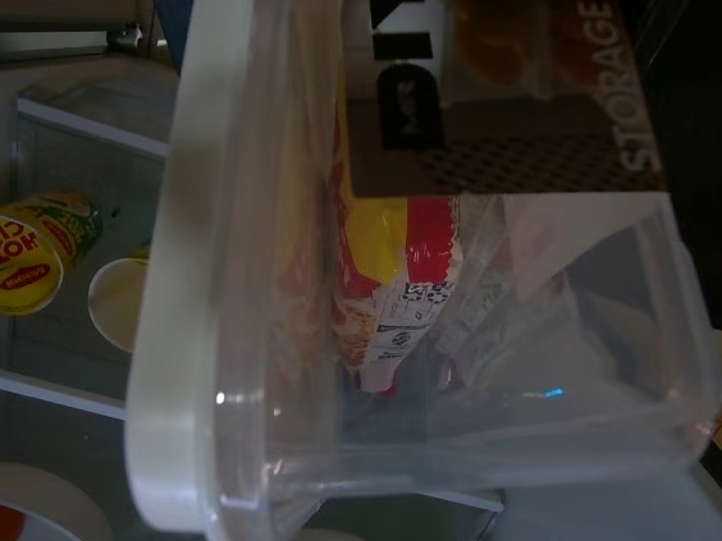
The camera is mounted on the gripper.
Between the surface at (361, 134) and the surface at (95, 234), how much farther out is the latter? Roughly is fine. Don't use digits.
Thirty-six centimetres.
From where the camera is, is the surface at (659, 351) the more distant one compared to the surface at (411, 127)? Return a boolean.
True
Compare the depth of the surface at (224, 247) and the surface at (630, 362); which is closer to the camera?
The surface at (224, 247).
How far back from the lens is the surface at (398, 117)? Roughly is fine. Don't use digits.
Six centimetres.
